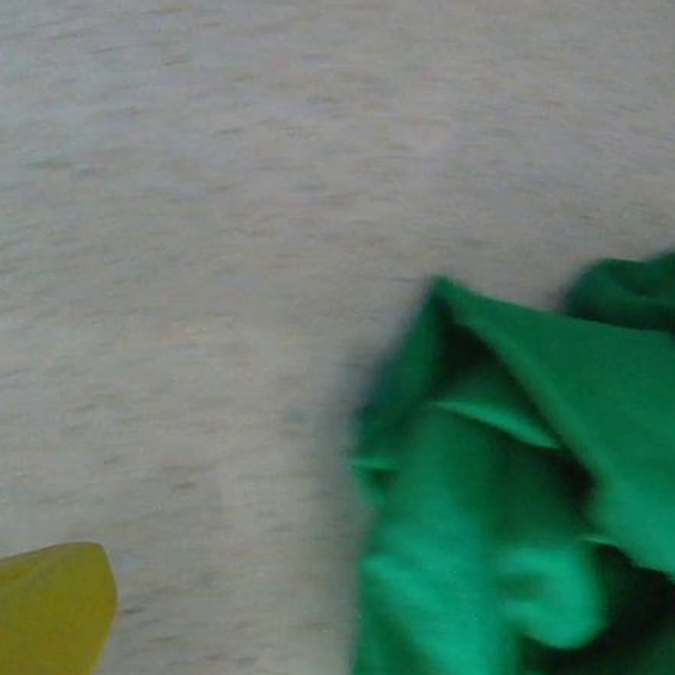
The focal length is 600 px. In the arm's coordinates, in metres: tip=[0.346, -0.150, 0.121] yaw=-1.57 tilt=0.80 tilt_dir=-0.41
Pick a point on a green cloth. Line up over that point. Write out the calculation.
Green cloth: at (559, 469)
Going straight down, the gripper lands at: (280, 543)
Offset right in the image ≈ 0.063 m
Offset up in the image ≈ 0.022 m
Image right, in the arm's axes = (cos(yaw), sin(yaw)) = (cos(-1.57), sin(-1.57)) = (0.001, -1.000)
Image up, in the arm's axes = (-sin(yaw), cos(yaw)) = (1.000, 0.001)
Move = offset right × image right + offset up × image up = 0.063 × (0.001, -1.000) + 0.022 × (1.000, 0.001) = (0.022, -0.063) m
Target = tip + move = (0.346, -0.150) + (0.022, -0.063) = (0.368, -0.213) m
Length of the move = √(0.022² + (-0.063)²) = 0.067 m
Already lined up (within 0.02 m)? 0.067 ≥ 0.02, so no
